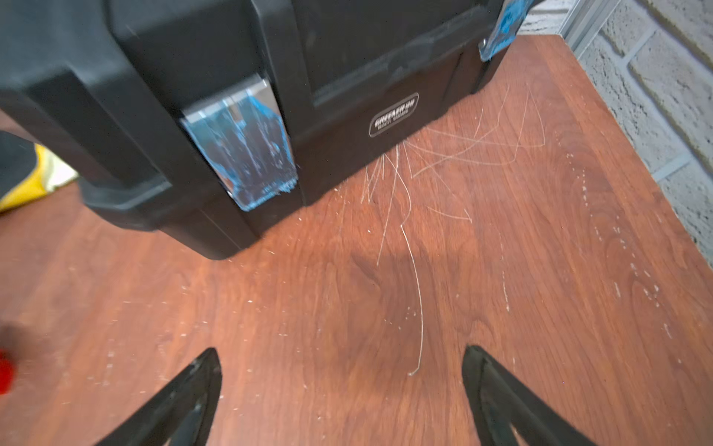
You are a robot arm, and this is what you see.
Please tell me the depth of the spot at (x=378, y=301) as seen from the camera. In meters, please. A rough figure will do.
The depth is 0.21 m.
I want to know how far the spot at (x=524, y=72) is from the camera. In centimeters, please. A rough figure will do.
That's 35 cm.
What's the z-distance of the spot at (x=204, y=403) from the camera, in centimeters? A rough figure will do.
It's roughly 8 cm from the lens.
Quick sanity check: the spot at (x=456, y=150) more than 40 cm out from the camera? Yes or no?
no
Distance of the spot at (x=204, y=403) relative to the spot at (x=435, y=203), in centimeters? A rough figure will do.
It's about 23 cm.
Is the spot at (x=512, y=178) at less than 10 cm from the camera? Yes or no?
no
